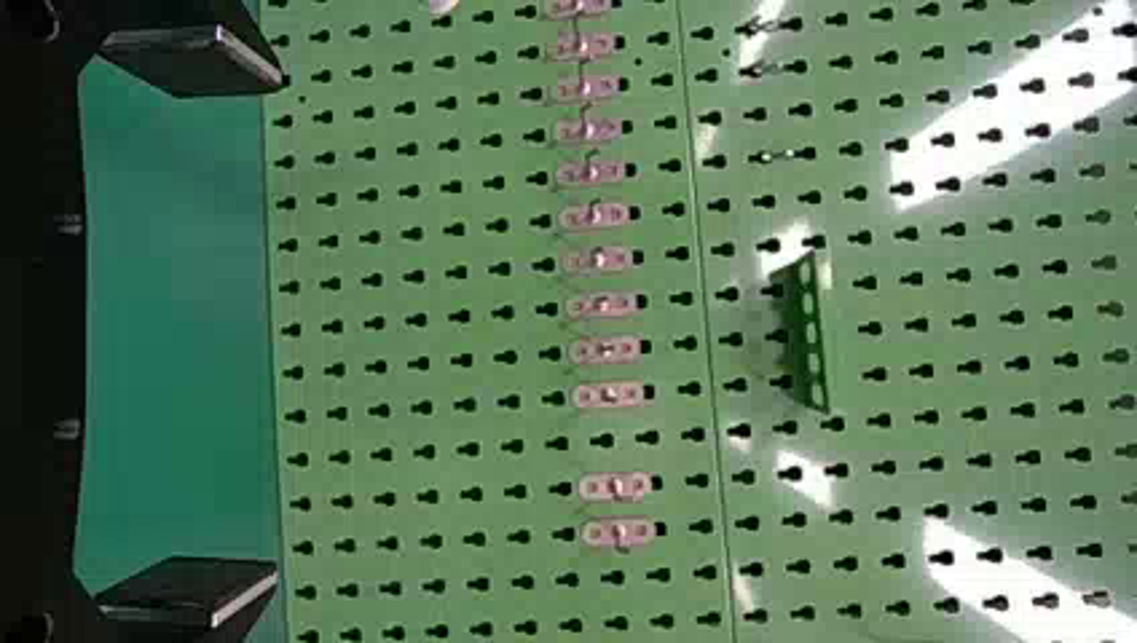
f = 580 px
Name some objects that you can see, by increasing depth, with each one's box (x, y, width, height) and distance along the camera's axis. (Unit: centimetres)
pink plastic clip: [582, 517, 75, 35], 62.9 cm
pink plastic clip: [579, 472, 75, 32], 63.3 cm
pink plastic clip: [574, 380, 75, 30], 64.3 cm
pink plastic clip: [568, 292, 76, 27], 64.4 cm
pink plastic clip: [571, 338, 73, 26], 64.5 cm
pink plastic clip: [563, 246, 73, 30], 65.0 cm
pink plastic clip: [560, 204, 73, 26], 65.3 cm
pink plastic clip: [558, 158, 69, 30], 65.6 cm
pink plastic clip: [555, 118, 67, 27], 65.7 cm
pink plastic clip: [555, 75, 67, 29], 66.0 cm
pink plastic clip: [550, 32, 69, 30], 66.4 cm

